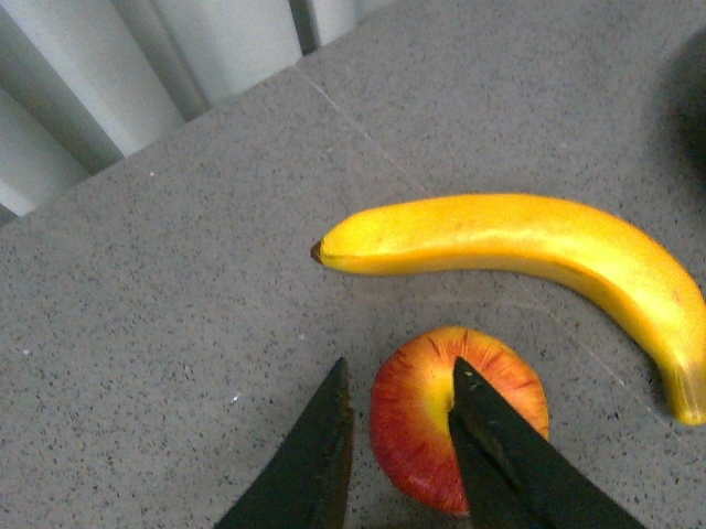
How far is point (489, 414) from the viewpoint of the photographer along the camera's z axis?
77mm

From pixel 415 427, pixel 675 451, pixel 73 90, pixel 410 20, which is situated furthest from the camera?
pixel 410 20

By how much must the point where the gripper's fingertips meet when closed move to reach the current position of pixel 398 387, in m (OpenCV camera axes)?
(0.007, 0.018, 0.049)

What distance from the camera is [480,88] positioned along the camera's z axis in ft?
0.973

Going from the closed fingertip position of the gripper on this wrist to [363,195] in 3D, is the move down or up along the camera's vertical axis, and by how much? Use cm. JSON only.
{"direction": "up", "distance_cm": 6.7}

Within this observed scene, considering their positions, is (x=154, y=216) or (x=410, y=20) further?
(x=410, y=20)

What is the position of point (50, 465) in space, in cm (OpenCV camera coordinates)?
(-14.9, 9.6, 21.4)

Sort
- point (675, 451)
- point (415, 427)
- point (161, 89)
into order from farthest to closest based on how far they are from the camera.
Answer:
point (161, 89) → point (675, 451) → point (415, 427)

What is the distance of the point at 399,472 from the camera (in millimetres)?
141

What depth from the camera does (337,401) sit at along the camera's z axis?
81 millimetres

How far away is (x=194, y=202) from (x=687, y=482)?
0.292 m

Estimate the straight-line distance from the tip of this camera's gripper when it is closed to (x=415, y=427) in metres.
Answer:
0.052

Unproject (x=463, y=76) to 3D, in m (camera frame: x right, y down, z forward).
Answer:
(0.077, -0.135, 0.304)

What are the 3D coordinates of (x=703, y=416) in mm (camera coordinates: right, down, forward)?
(144, 59, 179)

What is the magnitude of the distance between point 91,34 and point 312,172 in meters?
0.151

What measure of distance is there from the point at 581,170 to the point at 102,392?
29.4 centimetres

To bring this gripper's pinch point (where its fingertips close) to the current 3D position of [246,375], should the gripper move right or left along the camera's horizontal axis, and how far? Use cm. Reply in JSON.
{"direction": "left", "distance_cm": 6.3}

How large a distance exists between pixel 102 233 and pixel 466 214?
22.6 cm

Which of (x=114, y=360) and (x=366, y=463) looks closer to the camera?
(x=366, y=463)

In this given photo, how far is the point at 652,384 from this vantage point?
0.653 ft

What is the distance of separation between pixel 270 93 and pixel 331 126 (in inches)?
2.38

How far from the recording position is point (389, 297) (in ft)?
0.769

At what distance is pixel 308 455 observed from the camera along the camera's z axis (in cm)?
6.8

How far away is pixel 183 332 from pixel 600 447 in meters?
0.211

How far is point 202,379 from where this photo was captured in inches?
8.91

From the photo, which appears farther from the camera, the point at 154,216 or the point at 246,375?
the point at 154,216

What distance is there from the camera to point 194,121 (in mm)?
318
